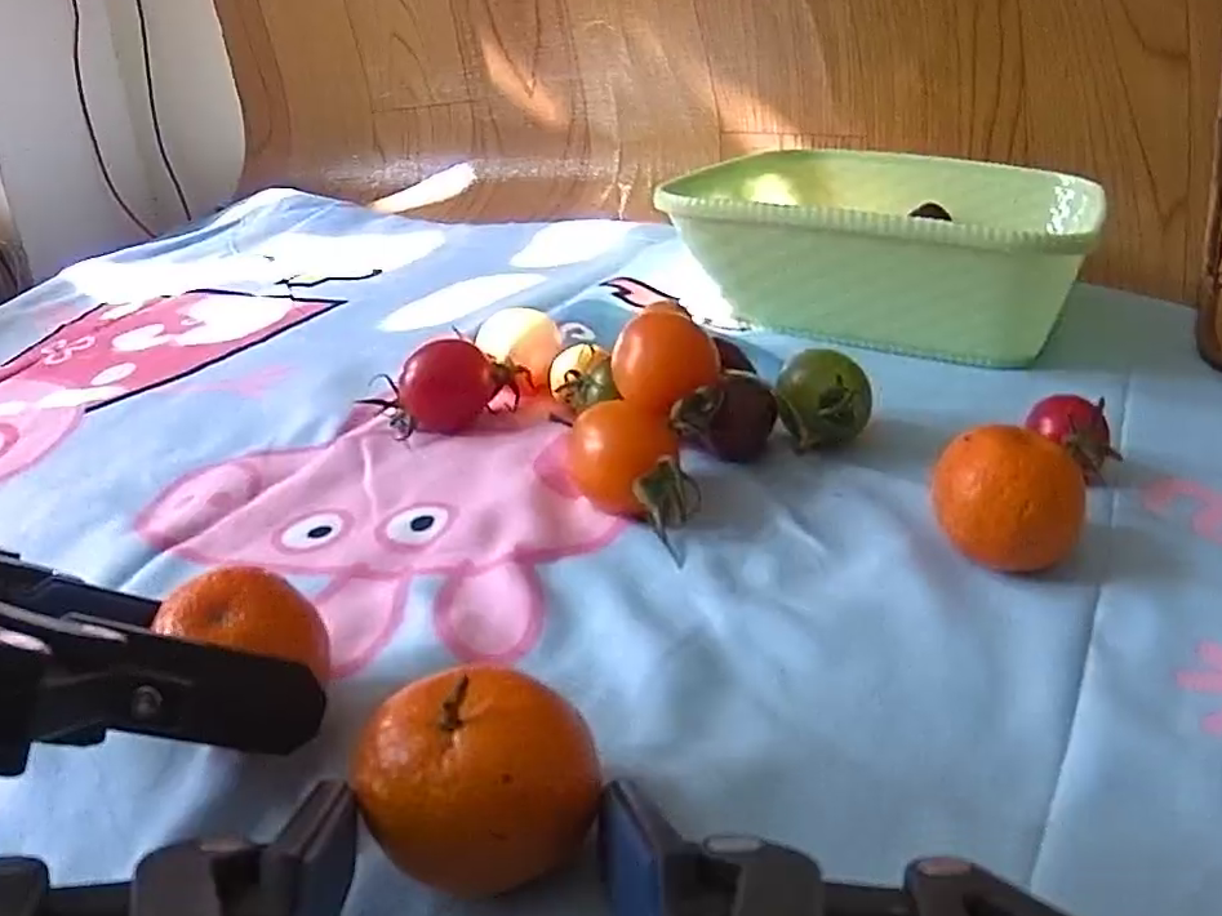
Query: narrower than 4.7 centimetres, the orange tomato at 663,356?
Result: Yes.
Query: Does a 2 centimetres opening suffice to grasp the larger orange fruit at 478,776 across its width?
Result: No.
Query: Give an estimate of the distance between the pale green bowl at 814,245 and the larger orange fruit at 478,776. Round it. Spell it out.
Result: Twenty-six centimetres.
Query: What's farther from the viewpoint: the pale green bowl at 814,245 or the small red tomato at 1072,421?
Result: The pale green bowl.
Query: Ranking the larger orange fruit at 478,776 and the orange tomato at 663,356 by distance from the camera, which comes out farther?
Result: The orange tomato.
